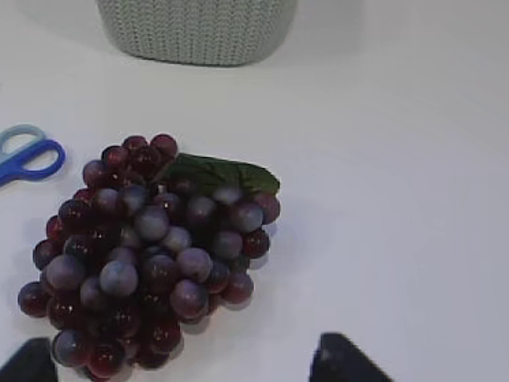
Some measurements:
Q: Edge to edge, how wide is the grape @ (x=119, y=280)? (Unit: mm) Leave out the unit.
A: 17
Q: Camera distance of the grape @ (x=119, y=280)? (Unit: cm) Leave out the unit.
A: 31.5
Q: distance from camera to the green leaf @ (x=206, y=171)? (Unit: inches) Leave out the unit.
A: 14.6
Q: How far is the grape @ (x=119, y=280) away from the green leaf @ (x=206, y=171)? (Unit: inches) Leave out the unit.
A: 3.5
